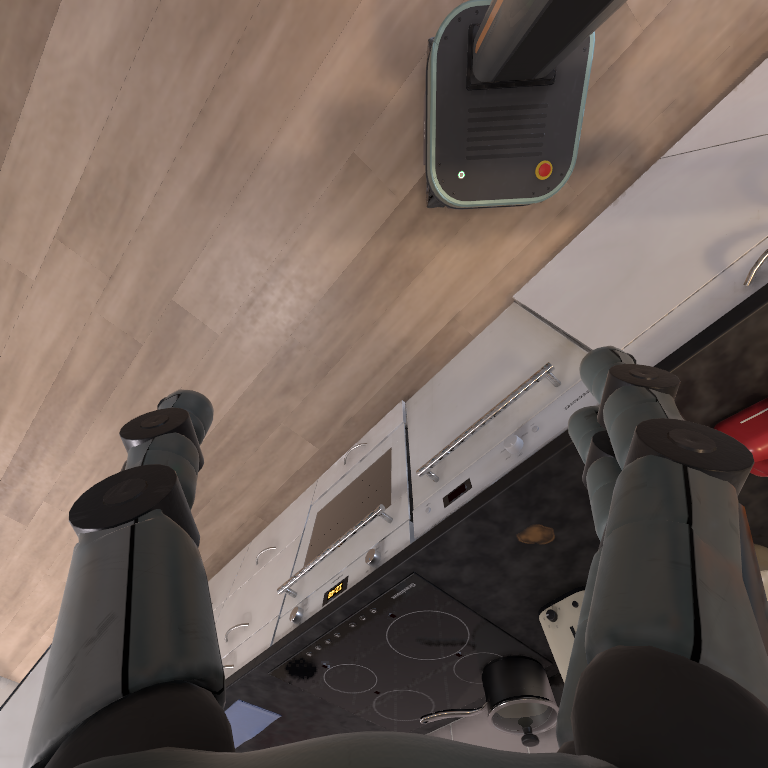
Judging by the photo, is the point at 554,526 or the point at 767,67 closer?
the point at 554,526

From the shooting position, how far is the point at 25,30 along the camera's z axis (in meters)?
1.095

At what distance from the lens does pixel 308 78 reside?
112.9cm

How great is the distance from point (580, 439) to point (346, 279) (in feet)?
4.488

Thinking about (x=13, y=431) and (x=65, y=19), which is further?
(x=13, y=431)

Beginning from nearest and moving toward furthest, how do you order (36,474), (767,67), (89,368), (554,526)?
(554,526)
(767,67)
(89,368)
(36,474)

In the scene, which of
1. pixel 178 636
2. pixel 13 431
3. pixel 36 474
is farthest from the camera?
pixel 36 474

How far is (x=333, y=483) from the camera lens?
1.511 metres

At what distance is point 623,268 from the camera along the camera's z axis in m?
0.894

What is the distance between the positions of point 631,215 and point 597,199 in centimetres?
28.3

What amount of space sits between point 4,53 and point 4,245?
63.6 cm

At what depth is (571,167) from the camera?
1006 mm

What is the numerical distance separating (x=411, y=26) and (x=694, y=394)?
1.291m

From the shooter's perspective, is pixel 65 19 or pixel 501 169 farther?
pixel 65 19

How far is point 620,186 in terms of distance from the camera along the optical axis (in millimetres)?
1238

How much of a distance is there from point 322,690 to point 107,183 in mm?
1840

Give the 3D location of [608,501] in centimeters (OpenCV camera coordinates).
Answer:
(5.7, 3.0, 8.8)

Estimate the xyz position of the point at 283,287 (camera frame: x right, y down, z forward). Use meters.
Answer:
(-0.408, -0.392, 1.416)

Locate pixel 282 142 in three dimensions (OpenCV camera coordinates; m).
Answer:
(-0.351, -0.834, 1.205)

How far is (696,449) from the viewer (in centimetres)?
6.4

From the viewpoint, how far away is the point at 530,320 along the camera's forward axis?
112.2cm

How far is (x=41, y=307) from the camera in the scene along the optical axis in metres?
1.475

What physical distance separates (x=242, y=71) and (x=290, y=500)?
5.975 ft
